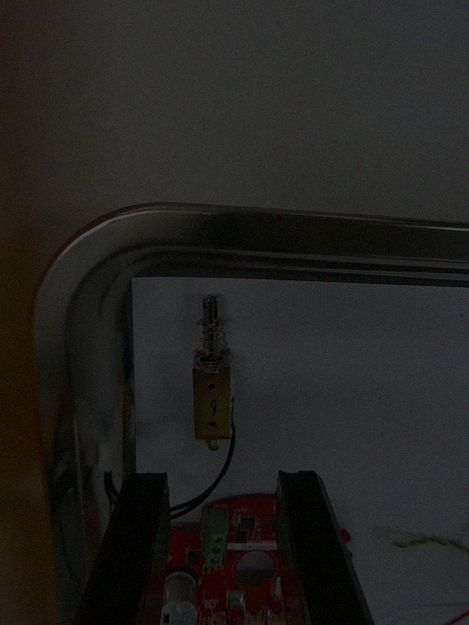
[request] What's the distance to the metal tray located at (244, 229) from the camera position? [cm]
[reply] 10.3 cm.
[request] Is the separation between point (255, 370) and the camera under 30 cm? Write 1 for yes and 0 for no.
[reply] 1
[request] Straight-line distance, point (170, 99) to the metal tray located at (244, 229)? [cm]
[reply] 5.3 cm.
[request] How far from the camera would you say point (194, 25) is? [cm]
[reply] 11.4 cm.
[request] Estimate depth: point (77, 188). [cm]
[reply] 12.5 cm.
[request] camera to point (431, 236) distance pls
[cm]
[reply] 10.8 cm.
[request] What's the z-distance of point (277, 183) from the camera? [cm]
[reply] 13.0 cm.
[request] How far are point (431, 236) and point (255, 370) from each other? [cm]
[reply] 7.7 cm.
